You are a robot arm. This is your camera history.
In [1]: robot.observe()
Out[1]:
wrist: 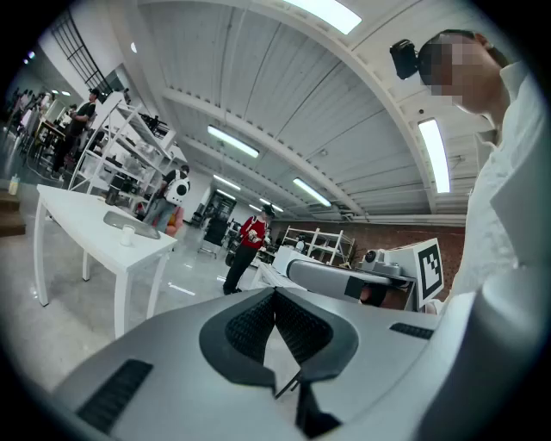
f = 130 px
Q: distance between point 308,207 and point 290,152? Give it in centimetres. 267
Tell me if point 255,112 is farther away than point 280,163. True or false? false
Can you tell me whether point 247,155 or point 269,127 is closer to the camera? point 269,127
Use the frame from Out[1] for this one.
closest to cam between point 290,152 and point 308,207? point 290,152
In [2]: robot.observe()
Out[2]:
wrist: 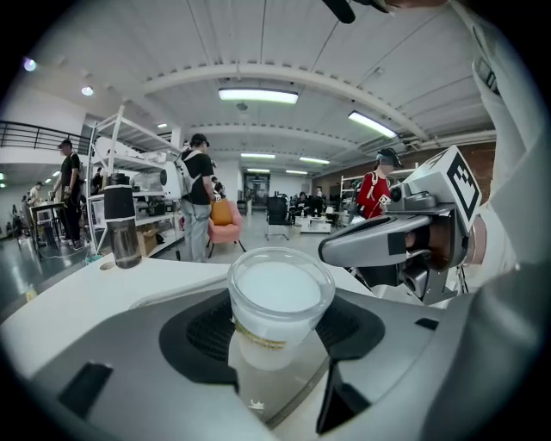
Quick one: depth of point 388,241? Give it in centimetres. 9
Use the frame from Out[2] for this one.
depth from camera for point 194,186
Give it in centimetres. 125
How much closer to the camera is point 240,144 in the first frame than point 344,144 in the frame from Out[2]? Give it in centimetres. 98
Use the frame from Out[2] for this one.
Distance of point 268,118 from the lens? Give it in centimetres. 267
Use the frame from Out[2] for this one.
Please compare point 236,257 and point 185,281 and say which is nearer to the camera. point 185,281
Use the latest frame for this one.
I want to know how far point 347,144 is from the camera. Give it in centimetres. 336
